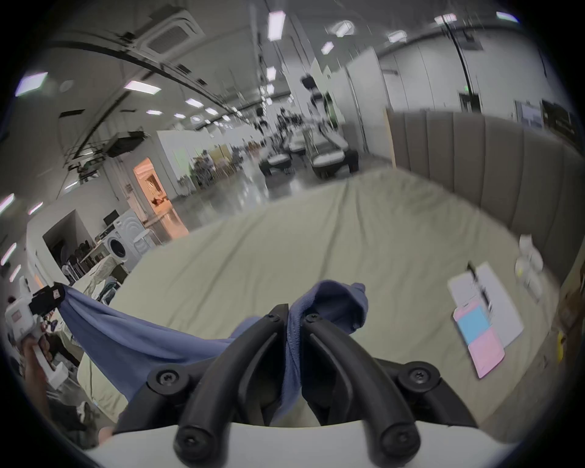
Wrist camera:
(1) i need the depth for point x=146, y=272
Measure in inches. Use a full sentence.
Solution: Point x=146, y=272 has a depth from the camera of 31.5in.
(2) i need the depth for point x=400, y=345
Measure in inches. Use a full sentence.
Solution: Point x=400, y=345 has a depth from the camera of 9.5in.
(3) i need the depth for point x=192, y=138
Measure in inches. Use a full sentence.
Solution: Point x=192, y=138 has a depth from the camera of 250.2in.
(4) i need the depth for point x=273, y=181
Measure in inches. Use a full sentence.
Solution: Point x=273, y=181 has a depth from the camera of 139.0in.
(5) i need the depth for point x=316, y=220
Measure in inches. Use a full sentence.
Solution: Point x=316, y=220 has a depth from the camera of 27.4in.
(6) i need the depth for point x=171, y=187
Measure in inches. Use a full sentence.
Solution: Point x=171, y=187 has a depth from the camera of 237.9in.
